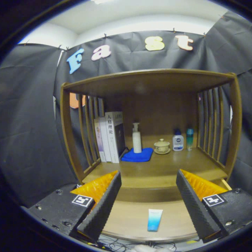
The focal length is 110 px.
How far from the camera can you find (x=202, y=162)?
38.4 centimetres

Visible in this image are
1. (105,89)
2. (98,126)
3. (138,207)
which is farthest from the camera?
(98,126)

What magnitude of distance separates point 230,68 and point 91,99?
1104mm

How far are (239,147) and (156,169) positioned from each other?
0.790m

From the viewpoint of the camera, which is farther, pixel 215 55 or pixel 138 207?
pixel 215 55

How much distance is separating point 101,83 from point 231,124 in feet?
3.583

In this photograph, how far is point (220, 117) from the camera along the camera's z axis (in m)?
0.305

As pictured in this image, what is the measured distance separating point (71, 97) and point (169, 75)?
1.009 m

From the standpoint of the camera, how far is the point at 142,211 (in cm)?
27.3

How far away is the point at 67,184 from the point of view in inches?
41.63

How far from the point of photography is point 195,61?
2.411 feet

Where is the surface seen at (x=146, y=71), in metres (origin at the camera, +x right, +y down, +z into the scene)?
(0.045, -0.155, 0.248)

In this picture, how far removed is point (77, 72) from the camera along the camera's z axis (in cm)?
100.8

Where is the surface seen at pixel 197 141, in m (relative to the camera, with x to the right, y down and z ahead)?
(0.407, 0.103, 0.556)

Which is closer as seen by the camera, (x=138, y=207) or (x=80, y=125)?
(x=138, y=207)

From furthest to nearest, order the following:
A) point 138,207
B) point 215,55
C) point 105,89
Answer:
1. point 215,55
2. point 105,89
3. point 138,207

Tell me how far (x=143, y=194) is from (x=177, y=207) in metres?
0.134

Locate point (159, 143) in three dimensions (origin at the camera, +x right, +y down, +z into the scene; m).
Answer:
(0.174, 0.107, 0.564)

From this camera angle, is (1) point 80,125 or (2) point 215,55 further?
(2) point 215,55

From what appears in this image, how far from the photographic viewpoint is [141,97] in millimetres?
607

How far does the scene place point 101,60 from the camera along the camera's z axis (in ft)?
3.105

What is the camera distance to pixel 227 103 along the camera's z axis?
677 millimetres

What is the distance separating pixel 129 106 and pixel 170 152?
0.371m
